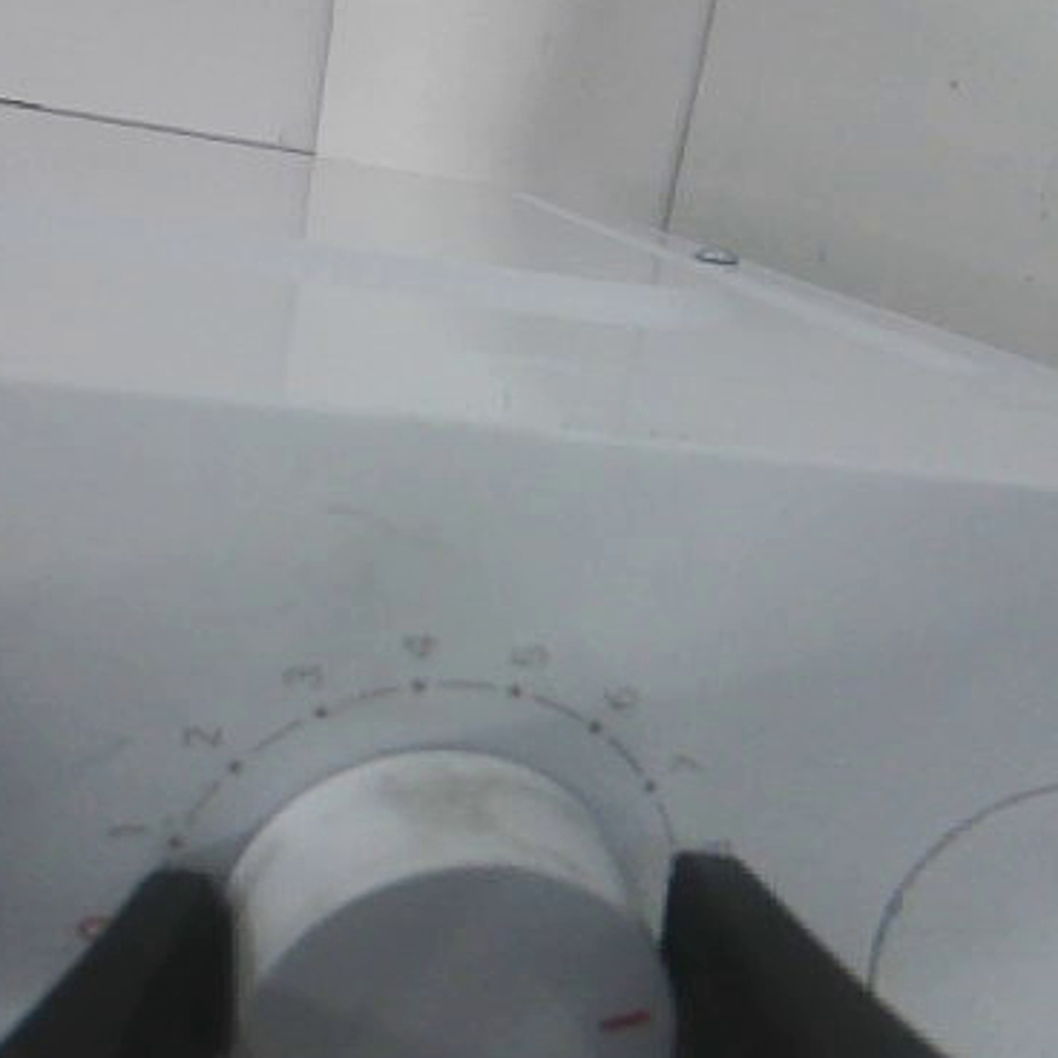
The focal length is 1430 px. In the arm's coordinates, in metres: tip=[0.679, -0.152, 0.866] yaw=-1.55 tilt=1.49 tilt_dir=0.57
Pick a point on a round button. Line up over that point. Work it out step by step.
Round button: pixel (1022, 927)
Spot straight below the gripper: (423, 974)
Error right in the picture ≈ -0.001 m
Error up in the picture ≈ 0.009 m
Picture right, in the arm's axes = (cos(yaw), sin(yaw)) = (cos(-1.55), sin(-1.55)) = (0.021, -1.000)
Picture up, in the arm's axes = (-sin(yaw), cos(yaw)) = (1.000, 0.021)
Move = error right · picture right + error up · picture up = -0.001 · (0.021, -1.000) + 0.009 · (1.000, 0.021) = (0.009, 0.001) m
New position = tip + move = (0.679, -0.152) + (0.009, 0.001) = (0.688, -0.151) m
Distance to move = √(0.009² + 0.001²) = 0.009 m
Lined up already (within 0.02 m)? 0.009 < 0.02, so yes
